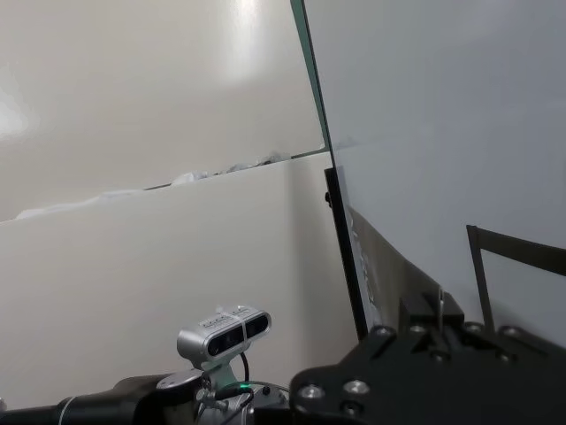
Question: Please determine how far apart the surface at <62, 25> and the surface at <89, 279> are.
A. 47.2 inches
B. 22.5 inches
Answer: B. 22.5 inches

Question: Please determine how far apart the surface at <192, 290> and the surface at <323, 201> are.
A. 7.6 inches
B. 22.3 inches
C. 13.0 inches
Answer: C. 13.0 inches

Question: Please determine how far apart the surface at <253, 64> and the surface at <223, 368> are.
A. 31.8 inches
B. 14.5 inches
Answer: A. 31.8 inches

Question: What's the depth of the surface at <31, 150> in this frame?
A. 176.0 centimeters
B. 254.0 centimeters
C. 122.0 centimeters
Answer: C. 122.0 centimeters

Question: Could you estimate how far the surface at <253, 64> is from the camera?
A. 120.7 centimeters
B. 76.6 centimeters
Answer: A. 120.7 centimeters

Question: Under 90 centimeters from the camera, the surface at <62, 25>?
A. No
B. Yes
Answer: A. No

